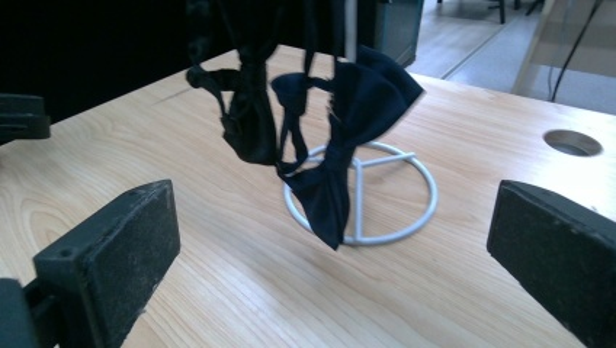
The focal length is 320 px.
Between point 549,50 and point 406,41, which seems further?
point 406,41

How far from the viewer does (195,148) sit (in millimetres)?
360

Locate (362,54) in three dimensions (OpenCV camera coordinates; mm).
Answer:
(29, -62, 165)

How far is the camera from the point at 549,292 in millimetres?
73

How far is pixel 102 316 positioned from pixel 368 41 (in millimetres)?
1591

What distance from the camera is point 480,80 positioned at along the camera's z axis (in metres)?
1.907

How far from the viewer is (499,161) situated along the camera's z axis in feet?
1.014

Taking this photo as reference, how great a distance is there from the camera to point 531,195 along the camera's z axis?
78 mm

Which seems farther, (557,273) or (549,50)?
(549,50)

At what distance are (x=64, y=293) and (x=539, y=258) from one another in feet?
0.326

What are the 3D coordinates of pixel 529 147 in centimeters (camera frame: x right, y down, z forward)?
(23.0, -2.7, 32.5)

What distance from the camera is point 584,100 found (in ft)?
5.485

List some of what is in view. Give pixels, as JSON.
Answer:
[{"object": "bow tie", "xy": [342, 151]}]

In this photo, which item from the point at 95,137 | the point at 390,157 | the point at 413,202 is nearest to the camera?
the point at 413,202

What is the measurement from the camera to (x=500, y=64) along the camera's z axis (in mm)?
2065

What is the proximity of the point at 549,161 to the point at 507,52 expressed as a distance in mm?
2391

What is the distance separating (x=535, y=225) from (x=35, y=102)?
47.6 centimetres

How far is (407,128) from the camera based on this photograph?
364 mm
